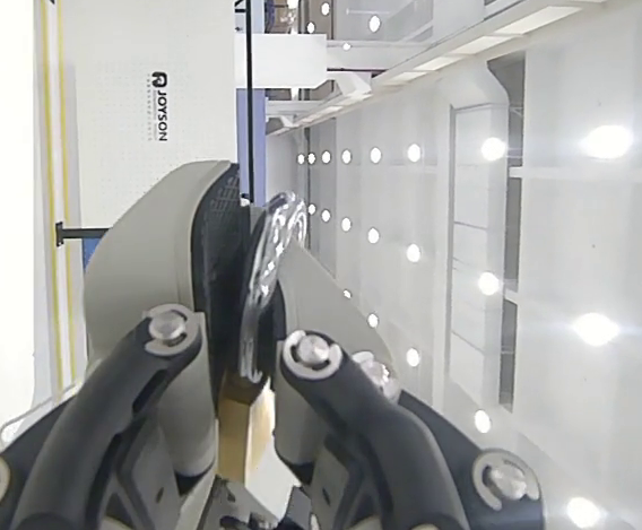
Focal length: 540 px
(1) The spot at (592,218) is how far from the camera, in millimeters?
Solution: about 4750 millimeters
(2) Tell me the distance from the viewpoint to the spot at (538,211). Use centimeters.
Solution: about 519.8 centimeters
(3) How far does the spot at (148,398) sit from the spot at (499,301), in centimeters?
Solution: about 596.4 centimeters
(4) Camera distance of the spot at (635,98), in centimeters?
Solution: about 436.1 centimeters
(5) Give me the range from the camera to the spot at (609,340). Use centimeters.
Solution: about 470.8 centimeters
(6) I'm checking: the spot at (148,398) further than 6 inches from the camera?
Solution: no
